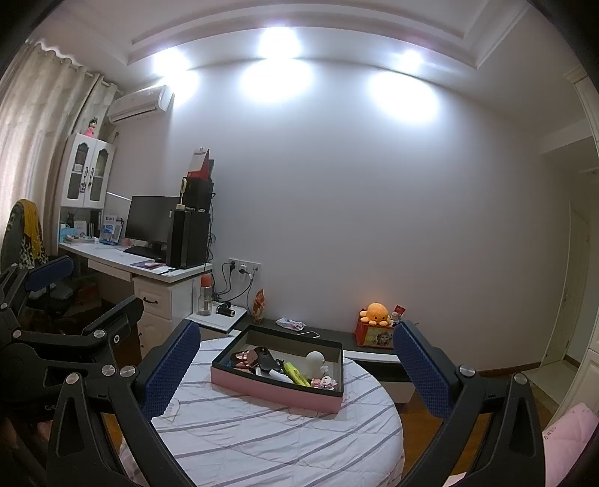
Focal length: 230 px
Q1. From the camera, how far is the orange plush octopus at pixel column 376, row 313? A rough figure will do. Write numbers in words.
A1. One hundred thirty-five centimetres.

Q2. Measure the red cap at pixel column 206, row 281 to the wall at pixel column 329, row 275, straight line. A rough figure will do. Write numbers in words.
A2. Eighty-one centimetres.

Q3. Which of these is closer to the viewer: the white rounded figurine at pixel column 315, row 362 or the point at column 394, row 170?
A3. The white rounded figurine at pixel column 315, row 362.

Q4. Now determine: the small pink-and-white toy at pixel column 325, row 382 or the white desk at pixel column 150, row 272, which is farther from the camera?
A4. The white desk.

Q5. How much extra distance from the camera does the black monitor at pixel column 152, row 219 have compared with the yellow-green highlighter pen at pixel column 296, row 375? A rough figure will do. Write numbers in words.
A5. One hundred one centimetres.

Q6. Where along the depth axis is the wall at pixel column 329, row 275, counting from the camera? A rough figure will do. Write numbers in words.
A6. One hundred fifty-six centimetres.

